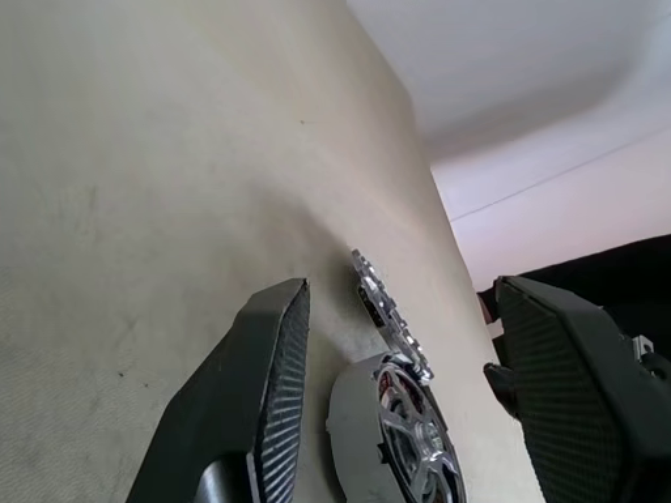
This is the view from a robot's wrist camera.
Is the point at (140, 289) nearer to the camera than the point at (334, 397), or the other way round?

The point at (140, 289).

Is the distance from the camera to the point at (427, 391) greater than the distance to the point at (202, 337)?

Yep.

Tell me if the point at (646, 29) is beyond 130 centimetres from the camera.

Nope.

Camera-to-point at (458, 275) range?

71.1 centimetres.

